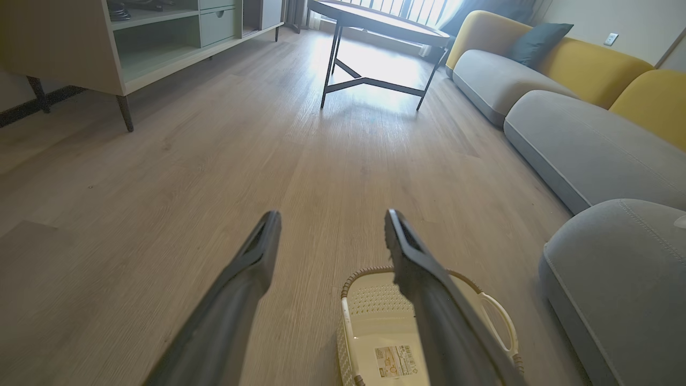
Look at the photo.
Say the depth of the spot at pixel (611, 314).
Answer: about 50.1 centimetres
Give me the range from the camera to the spot at pixel (524, 276).
Answer: about 78.2 centimetres
I want to know how far the spot at pixel (204, 209) is from the camera.
Answer: about 73.6 centimetres
Estimate the camera's range to the spot at pixel (213, 76).
Answer: about 147.4 centimetres
Can you estimate how far the spot at pixel (524, 276) is from the spot at pixel (261, 323)?
Answer: about 76.6 centimetres
camera to the spot at pixel (261, 323) distance pls
Answer: about 53.3 centimetres
The spot at pixel (333, 236): less than 140 centimetres from camera? Yes or no?
Answer: yes
Distance, the spot at pixel (333, 236) to the spot at pixel (611, 314)?
Answer: about 63.9 centimetres
